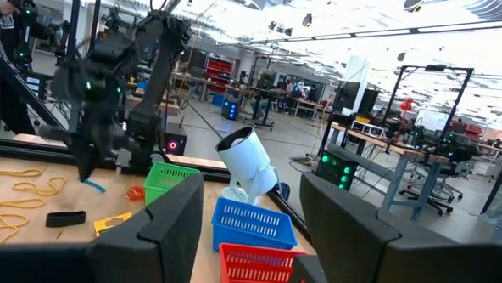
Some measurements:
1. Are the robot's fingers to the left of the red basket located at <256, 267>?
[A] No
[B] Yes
B
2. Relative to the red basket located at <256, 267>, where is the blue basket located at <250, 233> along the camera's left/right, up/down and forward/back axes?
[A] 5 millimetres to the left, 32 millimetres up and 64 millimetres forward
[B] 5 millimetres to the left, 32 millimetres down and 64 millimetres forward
A
